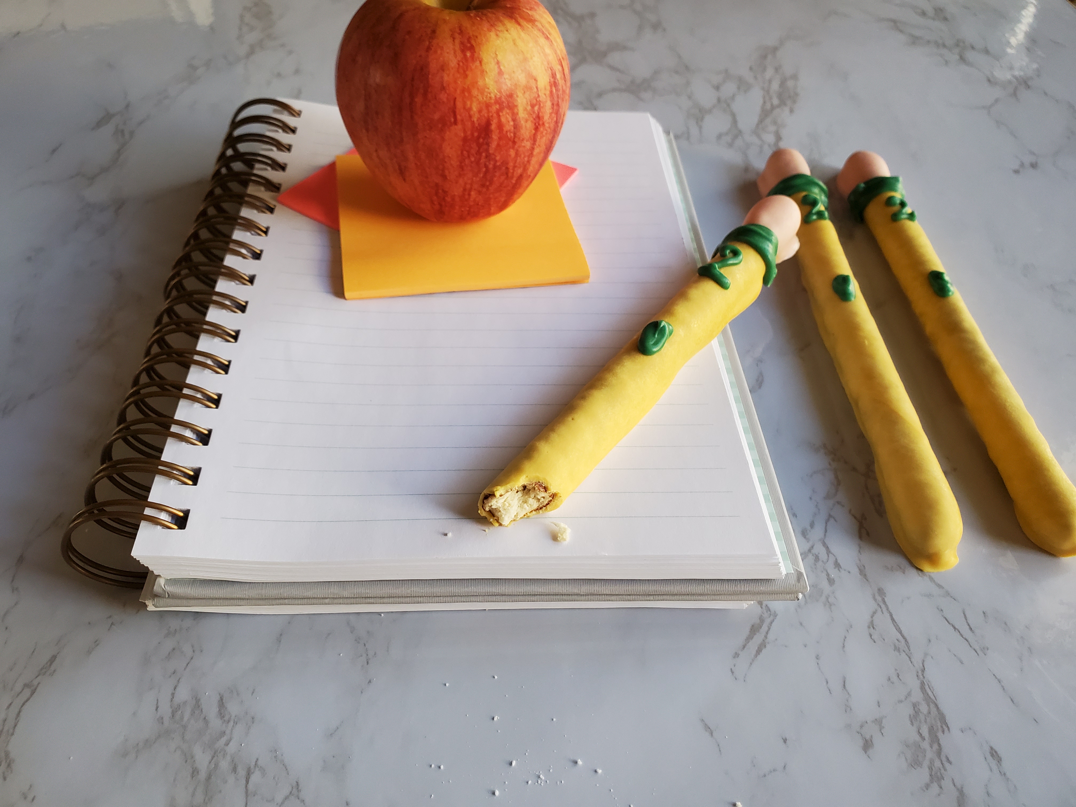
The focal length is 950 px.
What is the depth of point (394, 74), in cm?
24.9
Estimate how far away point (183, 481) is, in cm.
22.8
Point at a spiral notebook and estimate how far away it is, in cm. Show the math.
Pixel: (423, 411)
Endpoints: (127, 400), (756, 422)
Apparent span = sqrt((756 - 127)^2 + (422 - 400)^2) = 629 px
True span: about 16.2 cm
Distance = focal length * true span / apparent span = 950 * 16.2 / 629 = 24.5 cm
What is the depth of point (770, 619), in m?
0.236
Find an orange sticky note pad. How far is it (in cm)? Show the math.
Pixel: (451, 246)
Endpoints: (341, 236), (582, 249)
Apparent span = sqrt((582 - 341)^2 + (249 - 236)^2) = 241 px
True span: about 7.3 cm
Distance = focal length * true span / apparent span = 950 * 7.3 / 241 = 28.8 cm
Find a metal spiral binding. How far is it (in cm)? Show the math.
Pixel: (172, 356)
Endpoints: (99, 580), (271, 98)
Apparent span = sqrt((271 - 99)^2 + (580 - 98)^2) = 512 px
True span: about 14.0 cm
Distance = focal length * true span / apparent span = 950 * 14.0 / 512 = 26.0 cm
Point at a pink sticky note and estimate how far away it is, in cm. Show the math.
Pixel: (326, 194)
Endpoints: (277, 200), (578, 170)
Apparent span = sqrt((578 - 277)^2 + (200 - 170)^2) = 302 px
True span: about 9.6 cm
Distance = focal length * true span / apparent span = 950 * 9.6 / 302 = 30.2 cm
